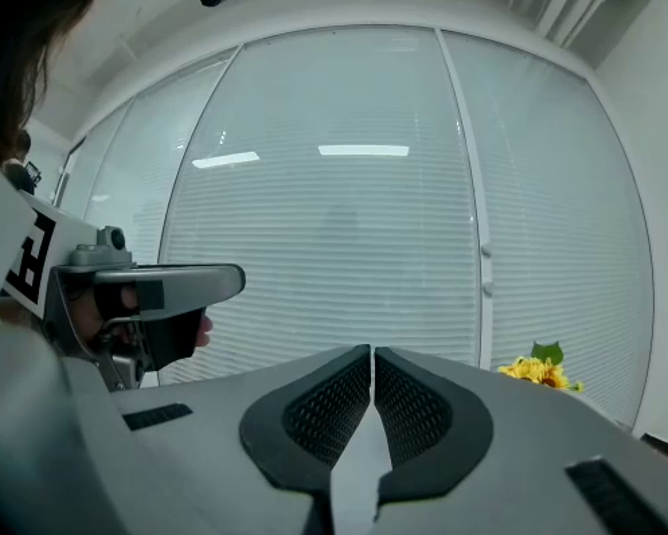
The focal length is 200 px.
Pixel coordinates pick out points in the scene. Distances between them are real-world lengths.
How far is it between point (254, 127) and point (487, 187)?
2.776 feet

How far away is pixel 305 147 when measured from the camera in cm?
60.1

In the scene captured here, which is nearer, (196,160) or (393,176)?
(393,176)

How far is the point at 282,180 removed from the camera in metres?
0.604

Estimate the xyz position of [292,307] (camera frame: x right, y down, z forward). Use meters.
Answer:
(-0.114, 0.108, 0.560)

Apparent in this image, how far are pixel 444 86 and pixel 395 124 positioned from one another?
1.002 ft

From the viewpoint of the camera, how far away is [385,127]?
1.819ft

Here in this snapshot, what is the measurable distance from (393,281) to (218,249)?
54.7 centimetres

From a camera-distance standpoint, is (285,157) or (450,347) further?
(285,157)

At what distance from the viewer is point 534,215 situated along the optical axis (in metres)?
0.424

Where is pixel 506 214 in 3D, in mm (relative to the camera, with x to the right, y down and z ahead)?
(500, -147, 448)

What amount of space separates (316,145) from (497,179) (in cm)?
59.7

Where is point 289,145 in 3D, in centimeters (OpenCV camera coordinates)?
(-16.2, -40.2, 61.5)

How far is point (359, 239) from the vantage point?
1.762 ft

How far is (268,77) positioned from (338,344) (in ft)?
3.625

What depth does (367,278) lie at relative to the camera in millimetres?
523

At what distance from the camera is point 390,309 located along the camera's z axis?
504 mm

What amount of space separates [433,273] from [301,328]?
0.379 m

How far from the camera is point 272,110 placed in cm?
65.1

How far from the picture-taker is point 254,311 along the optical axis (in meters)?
0.585
